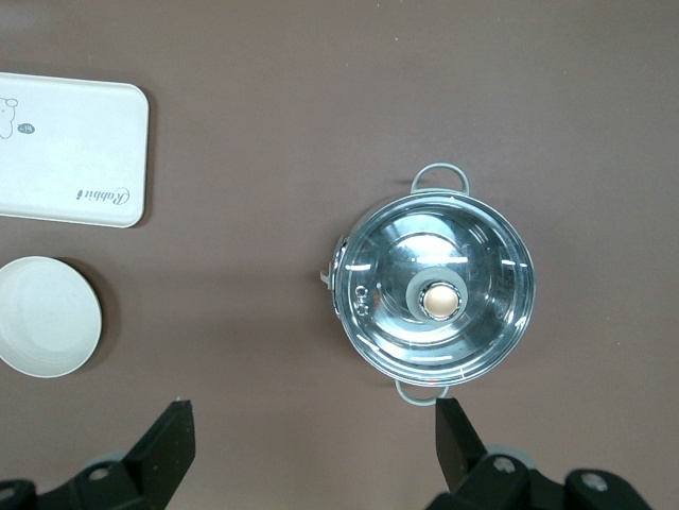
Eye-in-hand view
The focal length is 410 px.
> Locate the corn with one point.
I don't see any corn in this image.
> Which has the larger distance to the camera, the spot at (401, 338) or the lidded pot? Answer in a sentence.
Of the spot at (401, 338) and the lidded pot, the camera is farther from the spot at (401, 338).
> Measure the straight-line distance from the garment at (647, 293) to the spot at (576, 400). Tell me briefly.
The camera can't see the garment from here.
